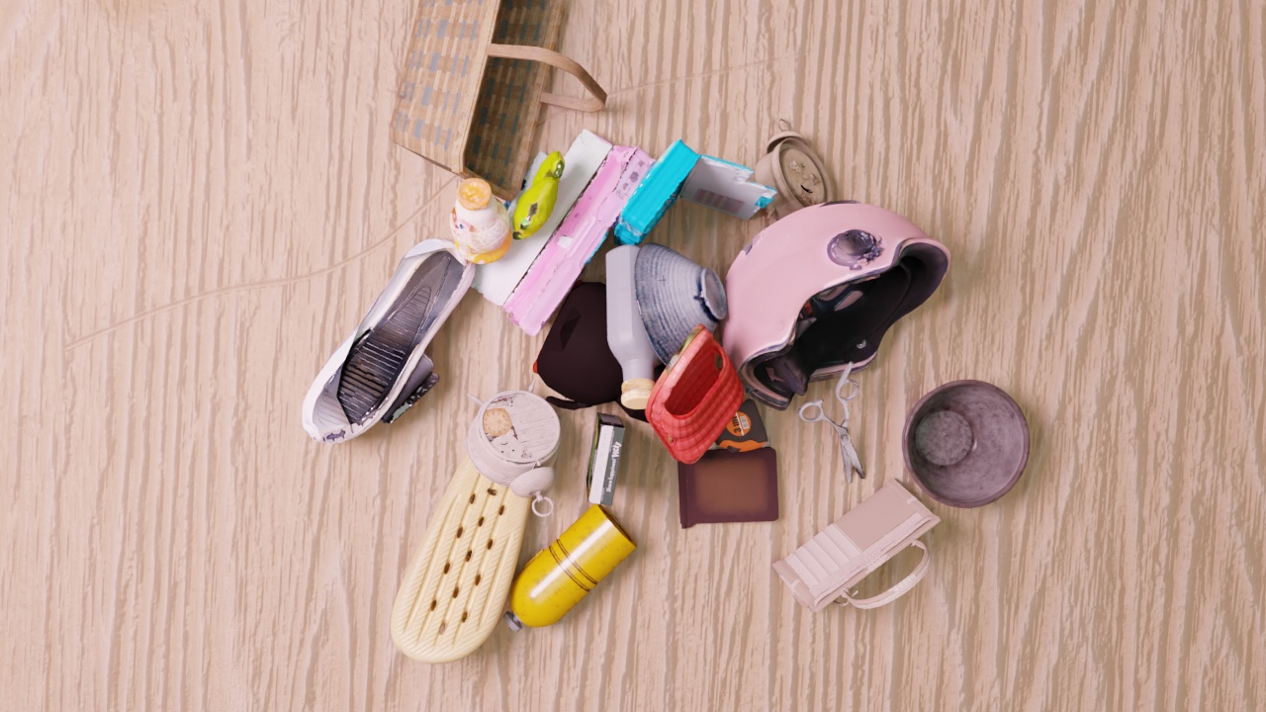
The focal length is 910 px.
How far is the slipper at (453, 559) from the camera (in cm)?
102.0
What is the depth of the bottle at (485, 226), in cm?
95.4
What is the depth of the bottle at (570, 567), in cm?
102.8
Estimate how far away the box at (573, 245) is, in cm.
101.0
